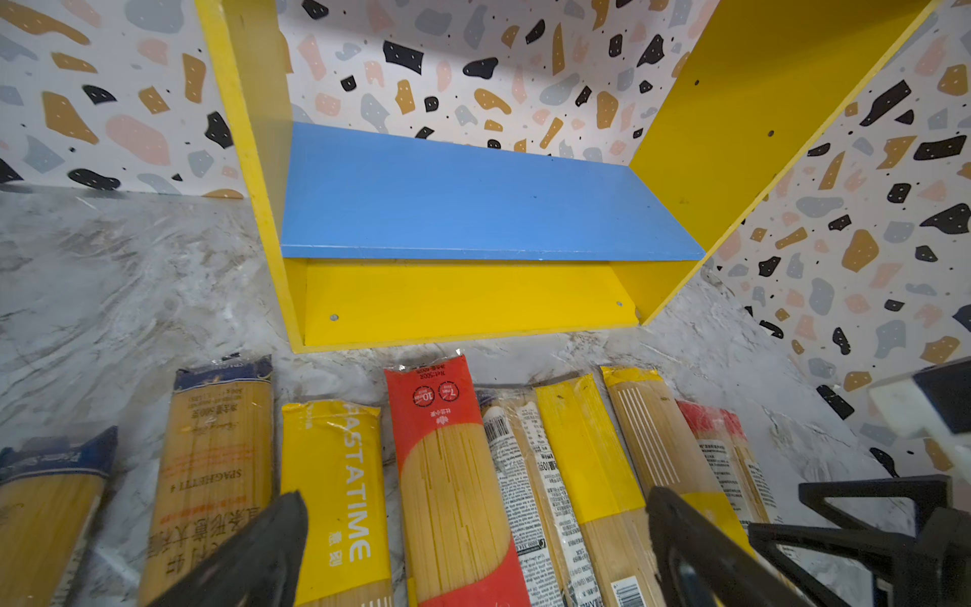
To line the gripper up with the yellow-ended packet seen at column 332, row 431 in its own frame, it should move 13.1 cm left and 13.6 cm down.
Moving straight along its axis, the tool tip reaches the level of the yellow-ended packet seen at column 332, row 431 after 17.5 cm.
